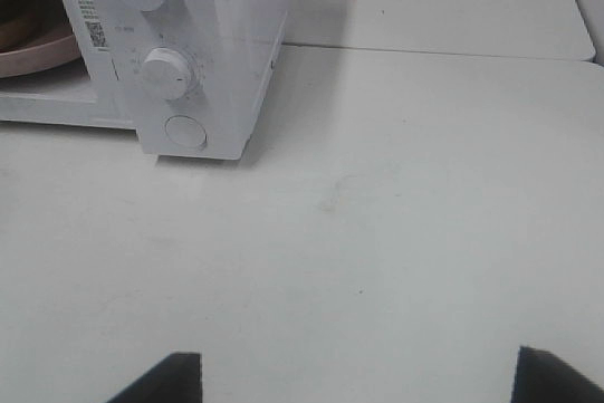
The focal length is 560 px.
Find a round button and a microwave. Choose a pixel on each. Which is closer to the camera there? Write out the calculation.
Round button: pixel (184, 131), depth ≈ 50.2 cm
Microwave: pixel (176, 72), depth ≈ 43.9 cm
Depths: 43.9 < 50.2
Answer: microwave
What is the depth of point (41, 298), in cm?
43.4
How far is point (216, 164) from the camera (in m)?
0.544
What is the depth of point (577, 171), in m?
0.556
